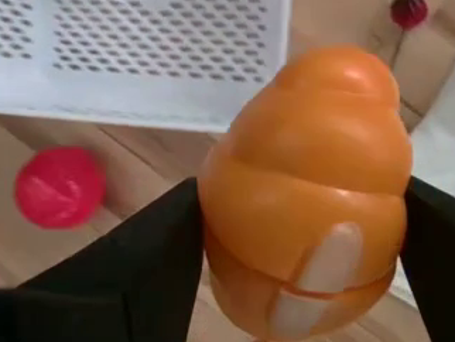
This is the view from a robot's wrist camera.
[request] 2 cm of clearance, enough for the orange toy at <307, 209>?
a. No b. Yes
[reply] a
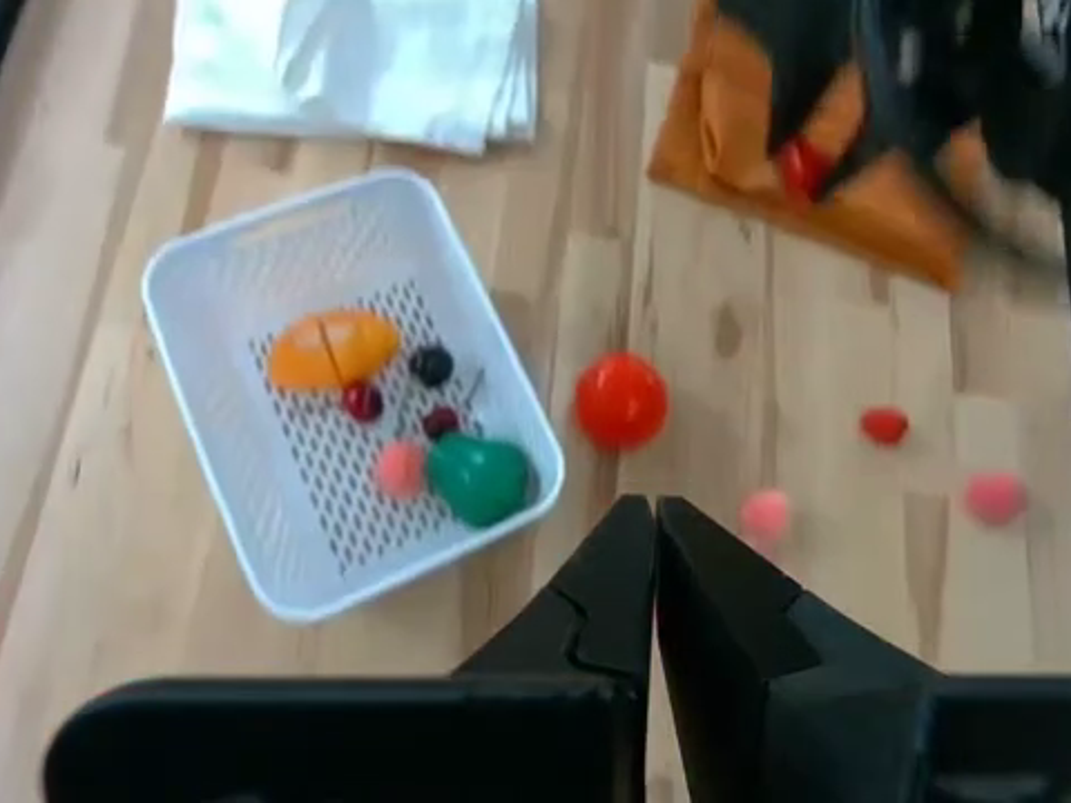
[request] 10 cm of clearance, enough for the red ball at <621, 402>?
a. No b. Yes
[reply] b
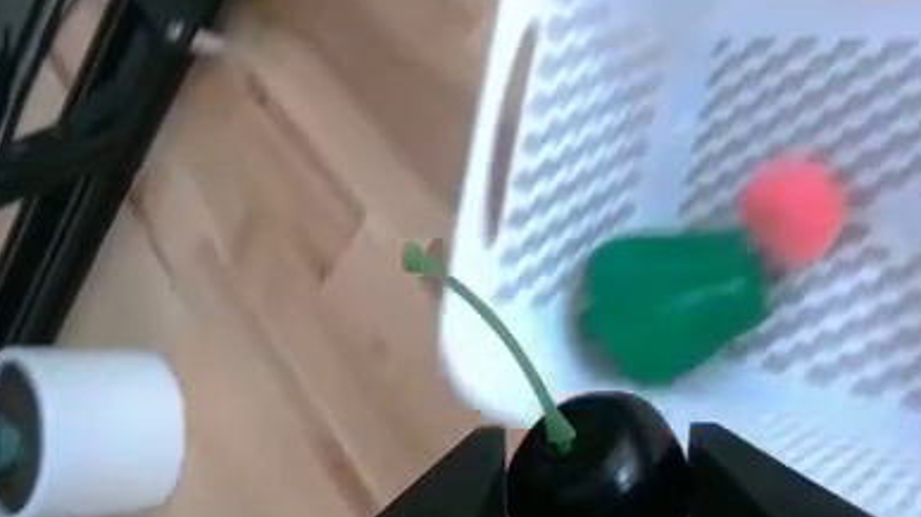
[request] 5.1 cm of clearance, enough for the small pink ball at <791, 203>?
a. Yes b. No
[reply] a
